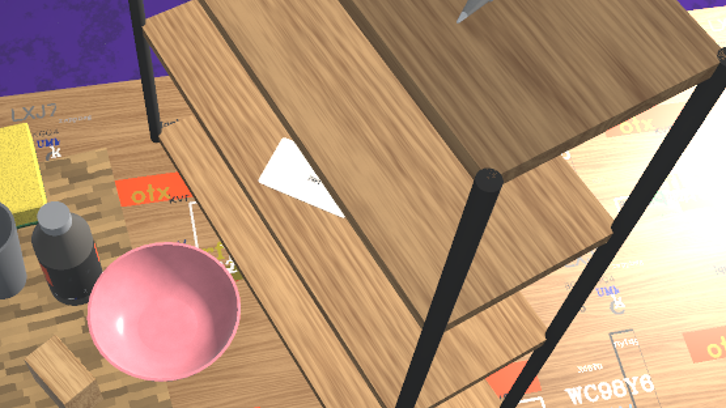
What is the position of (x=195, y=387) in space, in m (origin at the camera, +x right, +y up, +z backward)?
(-0.169, -0.186, -1.052)

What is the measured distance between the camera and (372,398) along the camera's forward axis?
3.441 feet

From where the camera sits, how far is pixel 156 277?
3.584 ft

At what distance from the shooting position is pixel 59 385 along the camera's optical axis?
979 millimetres

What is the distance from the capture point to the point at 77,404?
0.995 m

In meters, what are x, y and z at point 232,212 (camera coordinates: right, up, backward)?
(-0.143, -0.009, -1.141)

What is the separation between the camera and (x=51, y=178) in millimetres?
1155

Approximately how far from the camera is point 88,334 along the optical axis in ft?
3.505

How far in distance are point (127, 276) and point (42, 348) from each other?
12.2 cm

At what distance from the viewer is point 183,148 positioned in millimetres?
1176

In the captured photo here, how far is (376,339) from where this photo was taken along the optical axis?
0.876m

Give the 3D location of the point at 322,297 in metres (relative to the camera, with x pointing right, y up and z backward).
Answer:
(-0.035, -0.080, -0.891)

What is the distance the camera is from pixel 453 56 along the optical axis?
549mm

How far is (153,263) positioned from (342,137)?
0.412 metres
